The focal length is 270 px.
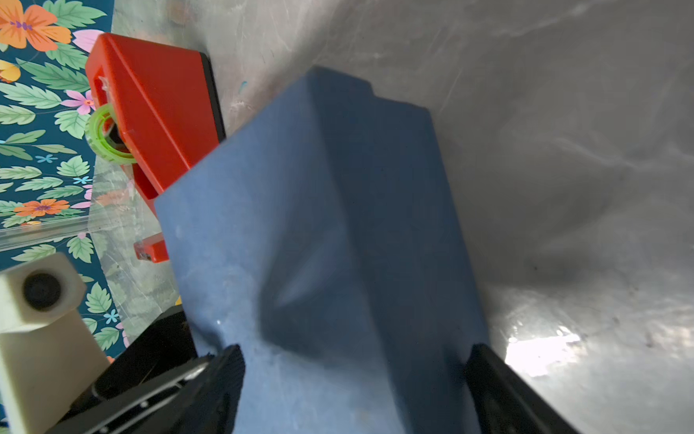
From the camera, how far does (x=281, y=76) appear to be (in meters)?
0.17

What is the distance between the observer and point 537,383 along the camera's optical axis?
114 millimetres

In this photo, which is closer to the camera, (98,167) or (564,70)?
(564,70)

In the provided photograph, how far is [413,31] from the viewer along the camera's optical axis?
0.372ft

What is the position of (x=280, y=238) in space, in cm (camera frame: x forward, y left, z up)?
(8.5, 2.1, -0.6)

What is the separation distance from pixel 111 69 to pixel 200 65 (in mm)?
57

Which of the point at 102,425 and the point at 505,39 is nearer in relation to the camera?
the point at 505,39

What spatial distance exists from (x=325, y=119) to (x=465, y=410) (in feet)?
0.32

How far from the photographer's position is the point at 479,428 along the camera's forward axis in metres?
0.09

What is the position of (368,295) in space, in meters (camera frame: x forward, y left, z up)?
(0.069, -0.006, -0.019)

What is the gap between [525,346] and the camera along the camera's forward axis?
114 mm

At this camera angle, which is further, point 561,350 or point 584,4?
point 561,350

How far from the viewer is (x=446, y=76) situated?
0.359 feet

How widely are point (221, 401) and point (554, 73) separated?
0.494 ft

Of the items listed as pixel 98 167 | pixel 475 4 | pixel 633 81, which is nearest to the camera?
pixel 633 81

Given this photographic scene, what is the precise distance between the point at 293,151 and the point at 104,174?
2.032ft

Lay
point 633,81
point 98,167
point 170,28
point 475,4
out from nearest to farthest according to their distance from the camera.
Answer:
point 633,81, point 475,4, point 170,28, point 98,167

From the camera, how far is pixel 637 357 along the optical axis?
92 mm

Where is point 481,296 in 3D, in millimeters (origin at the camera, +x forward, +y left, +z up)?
(121, -62, -34)

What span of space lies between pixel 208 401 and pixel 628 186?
0.14 metres

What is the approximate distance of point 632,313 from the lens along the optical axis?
90mm

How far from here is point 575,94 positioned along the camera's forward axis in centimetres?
8.6

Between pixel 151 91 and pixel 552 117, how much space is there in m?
0.23
